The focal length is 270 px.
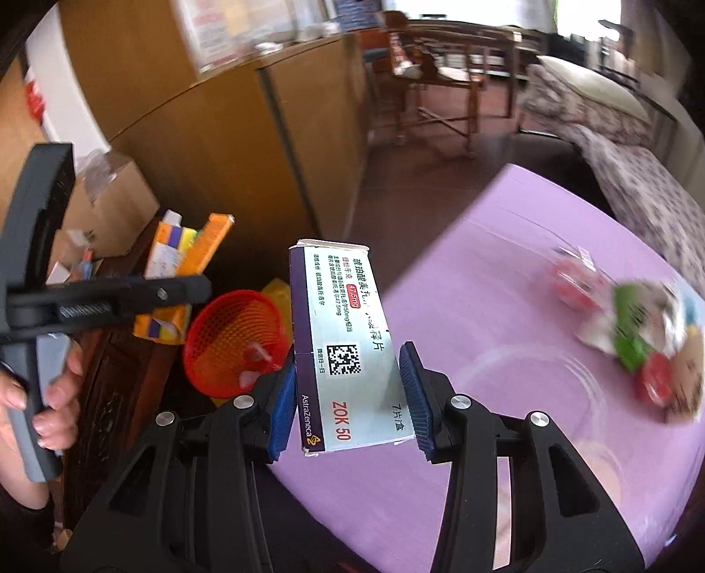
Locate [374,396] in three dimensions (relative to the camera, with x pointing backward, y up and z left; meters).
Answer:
(-0.098, -0.044, -0.008)

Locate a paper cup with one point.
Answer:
[635, 344]

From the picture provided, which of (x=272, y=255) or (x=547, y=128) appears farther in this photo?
(x=547, y=128)

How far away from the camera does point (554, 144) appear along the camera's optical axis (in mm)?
1271

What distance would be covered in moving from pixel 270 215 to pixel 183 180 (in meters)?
0.260

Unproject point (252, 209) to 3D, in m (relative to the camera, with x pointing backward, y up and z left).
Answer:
(-0.630, 0.182, 0.253)

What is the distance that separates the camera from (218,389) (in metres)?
0.458

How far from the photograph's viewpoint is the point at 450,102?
1.821m

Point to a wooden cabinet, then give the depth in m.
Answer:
[247,146], 0.481 m

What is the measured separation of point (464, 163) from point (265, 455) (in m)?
1.458

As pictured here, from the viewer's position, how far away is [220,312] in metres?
0.505

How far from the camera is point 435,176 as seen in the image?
3.867 ft

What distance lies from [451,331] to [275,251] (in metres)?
0.628

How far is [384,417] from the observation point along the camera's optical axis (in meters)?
0.094

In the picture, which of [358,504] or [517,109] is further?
[517,109]

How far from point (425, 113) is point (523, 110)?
63.5cm

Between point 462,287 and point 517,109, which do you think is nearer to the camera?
point 462,287

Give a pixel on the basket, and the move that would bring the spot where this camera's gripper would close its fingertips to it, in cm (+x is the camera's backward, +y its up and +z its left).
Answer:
(234, 340), offset (-42.2, -9.1, 26.5)

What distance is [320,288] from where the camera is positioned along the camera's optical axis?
0.405 feet

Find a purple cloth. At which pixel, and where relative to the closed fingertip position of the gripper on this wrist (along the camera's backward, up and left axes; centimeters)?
[507, 309], offset (-9.0, 1.2, -13.9)

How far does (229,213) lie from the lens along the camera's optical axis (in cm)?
64.8
